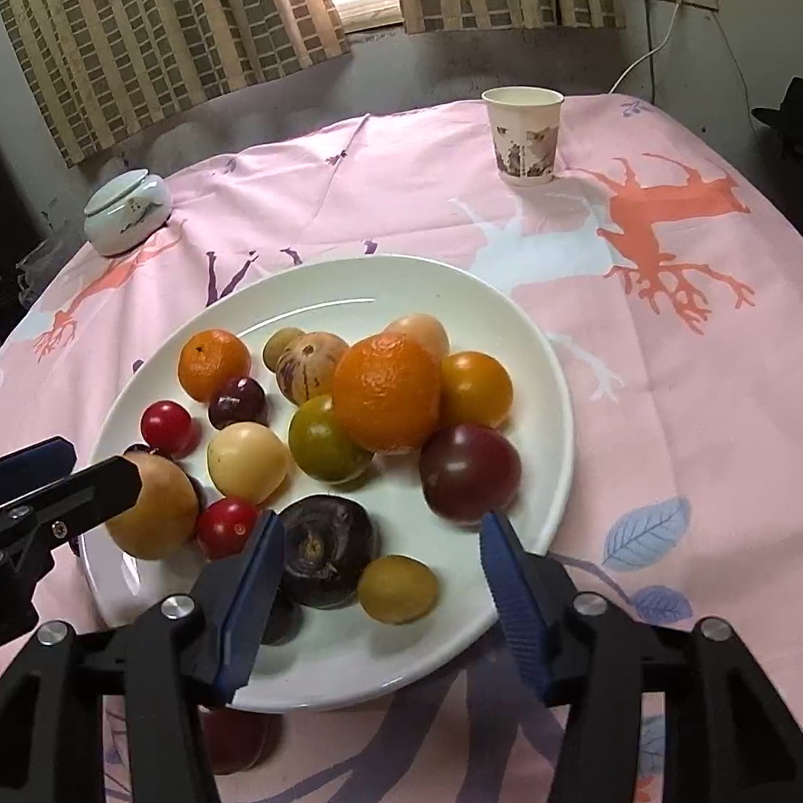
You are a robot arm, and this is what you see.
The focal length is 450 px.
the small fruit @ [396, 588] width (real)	30 mm
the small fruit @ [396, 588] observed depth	148 mm
